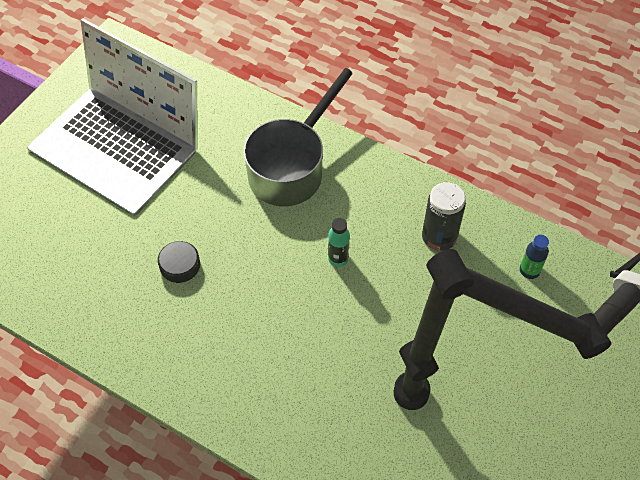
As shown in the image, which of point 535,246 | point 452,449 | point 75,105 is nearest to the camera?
point 452,449

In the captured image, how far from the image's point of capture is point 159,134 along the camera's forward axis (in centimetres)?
203.9

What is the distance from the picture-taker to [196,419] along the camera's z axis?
5.549 feet

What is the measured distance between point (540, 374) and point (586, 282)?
238 millimetres

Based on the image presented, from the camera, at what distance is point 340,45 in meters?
3.388

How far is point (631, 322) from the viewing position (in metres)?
1.800

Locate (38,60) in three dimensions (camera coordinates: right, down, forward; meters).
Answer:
(-1.053, -0.671, 3.347)

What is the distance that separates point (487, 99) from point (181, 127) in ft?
5.159

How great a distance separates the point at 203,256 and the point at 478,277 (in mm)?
722

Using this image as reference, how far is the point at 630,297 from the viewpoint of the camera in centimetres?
151.5

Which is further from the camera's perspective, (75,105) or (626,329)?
(75,105)

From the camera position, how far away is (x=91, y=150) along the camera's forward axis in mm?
2016

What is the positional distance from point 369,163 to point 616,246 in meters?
1.257

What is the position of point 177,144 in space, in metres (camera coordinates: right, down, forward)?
(-0.322, -0.216, 2.025)

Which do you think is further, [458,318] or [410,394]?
[458,318]

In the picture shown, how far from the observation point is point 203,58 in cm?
335.3

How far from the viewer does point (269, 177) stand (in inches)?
78.19
